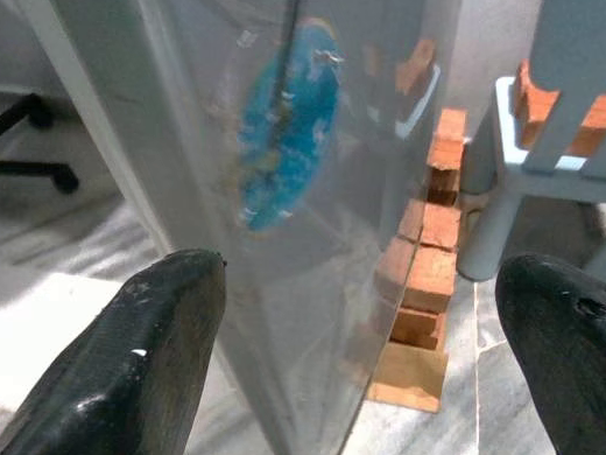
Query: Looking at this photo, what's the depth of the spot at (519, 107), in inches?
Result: 30.1in
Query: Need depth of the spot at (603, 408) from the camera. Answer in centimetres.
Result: 6.2cm
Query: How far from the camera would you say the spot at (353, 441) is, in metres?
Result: 0.740m
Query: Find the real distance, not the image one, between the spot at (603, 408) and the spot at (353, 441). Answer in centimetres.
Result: 74.8cm
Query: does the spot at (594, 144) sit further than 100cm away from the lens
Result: no
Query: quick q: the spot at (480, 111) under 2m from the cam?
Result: yes
